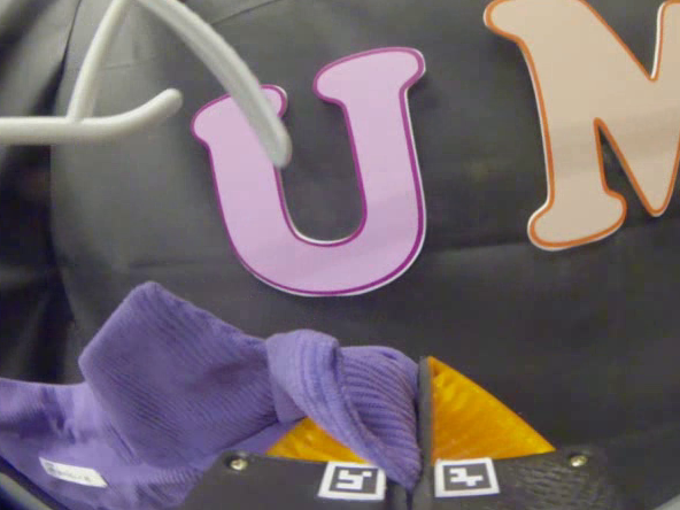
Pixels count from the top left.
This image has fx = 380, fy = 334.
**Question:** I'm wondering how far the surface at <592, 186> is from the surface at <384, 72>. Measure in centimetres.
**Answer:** 25.4 centimetres.

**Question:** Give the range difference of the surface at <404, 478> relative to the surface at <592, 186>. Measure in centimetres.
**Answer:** -22.8 centimetres.

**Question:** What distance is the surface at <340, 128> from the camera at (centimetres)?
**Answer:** 36.6 centimetres.

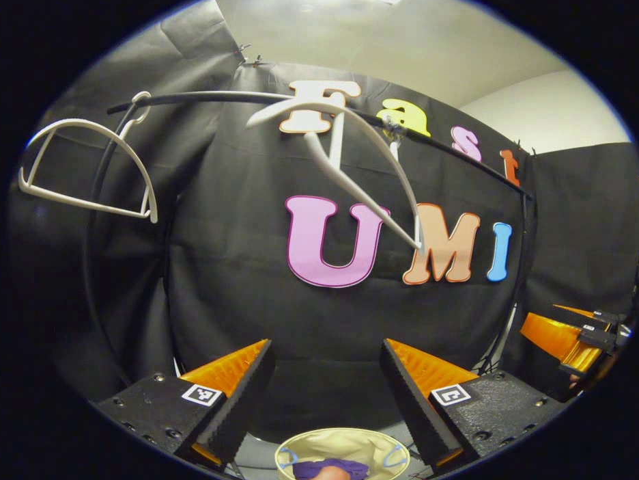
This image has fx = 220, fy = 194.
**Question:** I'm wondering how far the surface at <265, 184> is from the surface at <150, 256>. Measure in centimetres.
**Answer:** 39.1 centimetres.

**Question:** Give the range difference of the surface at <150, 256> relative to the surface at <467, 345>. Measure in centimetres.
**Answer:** -24.0 centimetres.

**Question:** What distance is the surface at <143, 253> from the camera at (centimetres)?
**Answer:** 40.4 centimetres.

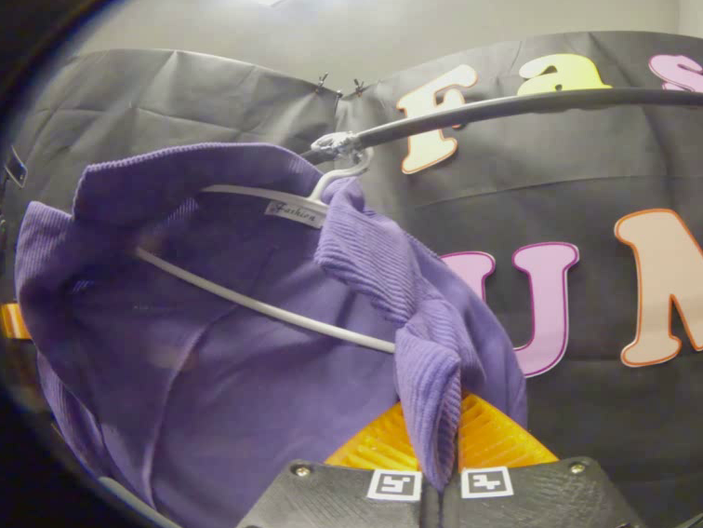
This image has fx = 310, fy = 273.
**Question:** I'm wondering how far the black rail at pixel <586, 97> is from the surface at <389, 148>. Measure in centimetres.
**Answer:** 62.7 centimetres.

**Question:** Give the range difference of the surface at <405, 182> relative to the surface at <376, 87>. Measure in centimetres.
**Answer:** -20.3 centimetres.

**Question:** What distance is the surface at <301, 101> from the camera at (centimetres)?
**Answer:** 87.9 centimetres.

